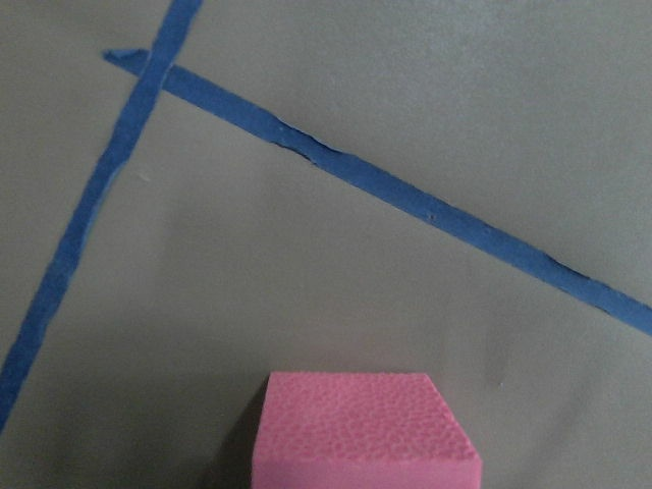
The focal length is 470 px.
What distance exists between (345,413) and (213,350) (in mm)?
61

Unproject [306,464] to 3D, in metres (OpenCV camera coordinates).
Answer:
(-0.005, 0.059, 0.125)

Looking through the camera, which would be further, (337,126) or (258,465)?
(337,126)

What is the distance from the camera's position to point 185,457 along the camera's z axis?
0.188 meters

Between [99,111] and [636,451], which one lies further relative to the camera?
[636,451]

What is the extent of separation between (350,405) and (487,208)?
0.298 feet

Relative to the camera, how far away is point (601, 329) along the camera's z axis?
0.190 meters

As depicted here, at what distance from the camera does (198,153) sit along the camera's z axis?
17.6cm

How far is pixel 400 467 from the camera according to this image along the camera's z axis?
126 mm

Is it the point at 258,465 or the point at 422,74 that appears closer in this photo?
the point at 258,465

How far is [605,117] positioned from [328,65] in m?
0.109

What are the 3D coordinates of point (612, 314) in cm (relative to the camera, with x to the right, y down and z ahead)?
(11.6, 2.9, 18.9)

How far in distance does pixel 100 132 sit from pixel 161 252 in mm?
49

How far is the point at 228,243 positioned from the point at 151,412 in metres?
0.074

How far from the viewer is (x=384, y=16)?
17.4 centimetres

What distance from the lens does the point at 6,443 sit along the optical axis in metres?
0.185

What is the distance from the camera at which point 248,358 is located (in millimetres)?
185

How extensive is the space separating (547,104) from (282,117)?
0.101 m

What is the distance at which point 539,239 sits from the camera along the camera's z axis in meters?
0.185

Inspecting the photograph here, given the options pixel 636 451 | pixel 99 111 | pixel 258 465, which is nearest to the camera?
pixel 258 465

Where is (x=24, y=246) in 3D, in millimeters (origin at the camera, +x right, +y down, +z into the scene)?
(-114, 1, 177)

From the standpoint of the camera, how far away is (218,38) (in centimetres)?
17.2

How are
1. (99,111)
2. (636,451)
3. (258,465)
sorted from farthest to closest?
1. (636,451)
2. (99,111)
3. (258,465)
